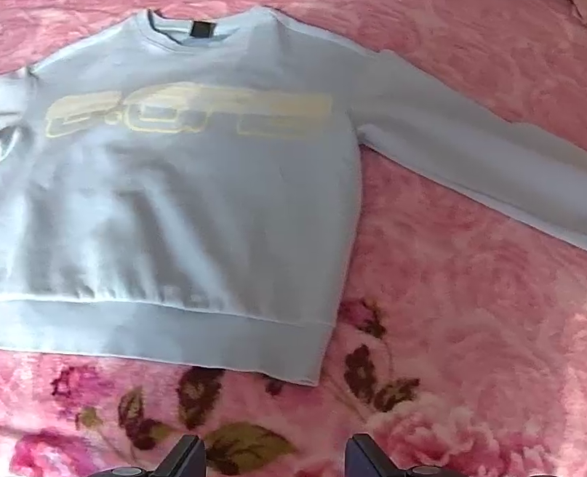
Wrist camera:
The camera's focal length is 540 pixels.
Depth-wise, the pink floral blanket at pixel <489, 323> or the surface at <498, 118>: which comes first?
the pink floral blanket at pixel <489, 323>
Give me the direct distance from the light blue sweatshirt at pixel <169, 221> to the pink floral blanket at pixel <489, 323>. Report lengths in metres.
0.340 metres
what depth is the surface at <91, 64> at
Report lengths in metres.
0.739 metres
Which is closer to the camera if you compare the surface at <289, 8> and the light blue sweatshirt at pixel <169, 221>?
the light blue sweatshirt at pixel <169, 221>
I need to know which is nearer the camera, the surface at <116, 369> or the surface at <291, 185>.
the surface at <116, 369>
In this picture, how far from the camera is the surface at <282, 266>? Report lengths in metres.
0.525 metres
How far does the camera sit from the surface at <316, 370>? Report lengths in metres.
0.462 metres
